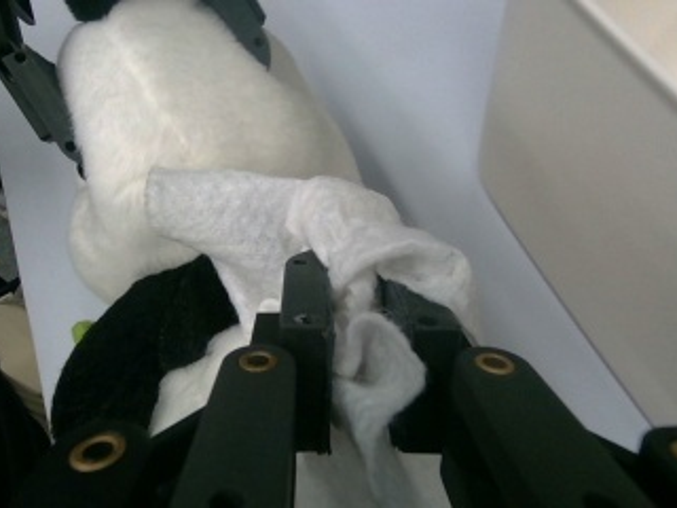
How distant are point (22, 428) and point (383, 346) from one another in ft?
1.27

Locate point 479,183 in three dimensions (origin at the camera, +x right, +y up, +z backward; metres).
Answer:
(0.083, 0.042, -0.281)

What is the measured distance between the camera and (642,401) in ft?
0.71

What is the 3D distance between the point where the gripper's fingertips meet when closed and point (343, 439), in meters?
0.04

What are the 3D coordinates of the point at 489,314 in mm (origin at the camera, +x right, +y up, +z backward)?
(79, -32, -250)

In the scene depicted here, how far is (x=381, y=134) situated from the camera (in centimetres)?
30.2

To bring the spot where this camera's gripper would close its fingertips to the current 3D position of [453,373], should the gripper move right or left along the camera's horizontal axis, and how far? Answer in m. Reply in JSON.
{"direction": "right", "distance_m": 0.017}

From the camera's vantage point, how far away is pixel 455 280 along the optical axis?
9.3 cm

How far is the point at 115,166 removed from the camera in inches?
6.09

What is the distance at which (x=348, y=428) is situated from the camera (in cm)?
7.6

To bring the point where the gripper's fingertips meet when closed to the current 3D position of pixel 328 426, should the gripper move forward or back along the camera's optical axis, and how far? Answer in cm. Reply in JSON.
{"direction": "back", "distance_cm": 3.7}

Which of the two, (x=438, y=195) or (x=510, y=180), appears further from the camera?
(x=438, y=195)

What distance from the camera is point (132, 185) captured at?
153 millimetres

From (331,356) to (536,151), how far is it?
0.16 meters

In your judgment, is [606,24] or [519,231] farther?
[519,231]

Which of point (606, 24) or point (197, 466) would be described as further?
point (606, 24)

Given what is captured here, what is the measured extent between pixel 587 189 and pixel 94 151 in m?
0.18

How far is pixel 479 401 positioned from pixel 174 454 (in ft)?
0.14

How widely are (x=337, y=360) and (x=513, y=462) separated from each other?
0.114 feet

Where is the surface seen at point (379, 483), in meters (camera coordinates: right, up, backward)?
(0.006, -0.037, -0.074)

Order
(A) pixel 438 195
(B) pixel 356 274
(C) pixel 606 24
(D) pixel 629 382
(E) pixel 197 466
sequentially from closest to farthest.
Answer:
(E) pixel 197 466 → (B) pixel 356 274 → (C) pixel 606 24 → (D) pixel 629 382 → (A) pixel 438 195

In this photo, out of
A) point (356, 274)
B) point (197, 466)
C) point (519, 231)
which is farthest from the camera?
point (519, 231)

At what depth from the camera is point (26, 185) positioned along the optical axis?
32.7 centimetres

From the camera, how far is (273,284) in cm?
10.9

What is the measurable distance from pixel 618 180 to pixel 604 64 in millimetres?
40

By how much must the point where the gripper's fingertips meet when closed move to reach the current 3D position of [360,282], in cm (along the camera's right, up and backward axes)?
(0.5, 0.1, 1.9)

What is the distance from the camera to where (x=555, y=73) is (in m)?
0.16
